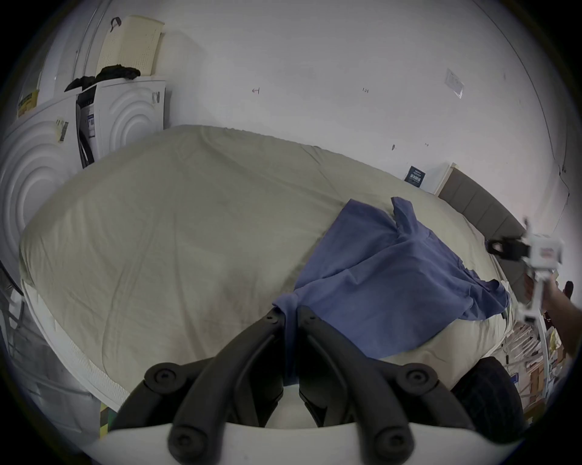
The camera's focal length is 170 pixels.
depth of the point at x=229, y=258 - 22.3 centimetres
depth of the point at x=392, y=126 - 88.7 centimetres
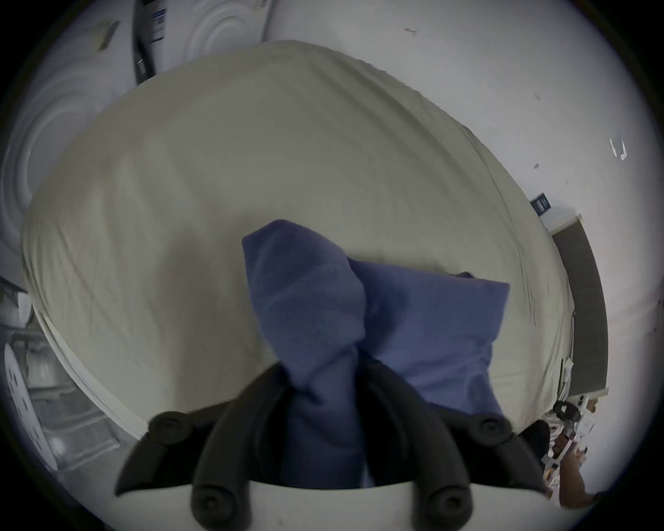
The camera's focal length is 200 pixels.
depth of the point at x=232, y=327 - 11.1 centimetres
depth of the point at x=409, y=137 - 27.2 centimetres
